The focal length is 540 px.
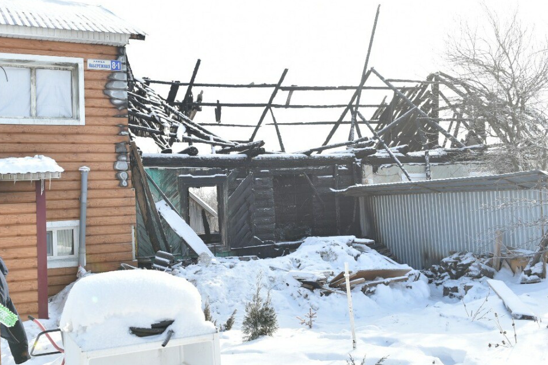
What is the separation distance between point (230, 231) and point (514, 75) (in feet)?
30.8

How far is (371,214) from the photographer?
1554 centimetres

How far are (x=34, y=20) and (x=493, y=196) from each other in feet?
33.2

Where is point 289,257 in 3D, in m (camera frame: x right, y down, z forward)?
(0.36, 1.72, 12.41)

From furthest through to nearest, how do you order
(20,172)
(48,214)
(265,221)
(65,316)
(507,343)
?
(265,221)
(48,214)
(20,172)
(507,343)
(65,316)

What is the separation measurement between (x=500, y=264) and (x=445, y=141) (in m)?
8.41

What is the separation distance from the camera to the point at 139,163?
1125 centimetres

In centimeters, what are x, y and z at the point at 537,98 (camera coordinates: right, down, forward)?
(743, -238, 1544)

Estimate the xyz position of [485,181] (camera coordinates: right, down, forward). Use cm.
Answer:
(435, -3, 1126)

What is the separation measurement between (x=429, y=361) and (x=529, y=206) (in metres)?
5.50

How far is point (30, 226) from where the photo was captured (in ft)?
29.7

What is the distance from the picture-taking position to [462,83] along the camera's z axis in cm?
1652

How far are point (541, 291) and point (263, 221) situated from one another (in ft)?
25.8

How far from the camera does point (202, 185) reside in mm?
15211

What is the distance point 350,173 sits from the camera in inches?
686

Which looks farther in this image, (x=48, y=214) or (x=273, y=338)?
(x=48, y=214)

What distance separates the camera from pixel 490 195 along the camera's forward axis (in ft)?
38.6

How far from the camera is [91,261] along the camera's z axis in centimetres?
1065

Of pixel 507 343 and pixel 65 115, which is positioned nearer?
pixel 507 343

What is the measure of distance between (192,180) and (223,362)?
854cm

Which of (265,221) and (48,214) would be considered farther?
(265,221)

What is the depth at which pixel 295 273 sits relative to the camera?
11.2 metres

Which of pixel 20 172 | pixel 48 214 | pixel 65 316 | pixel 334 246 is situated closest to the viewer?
pixel 65 316
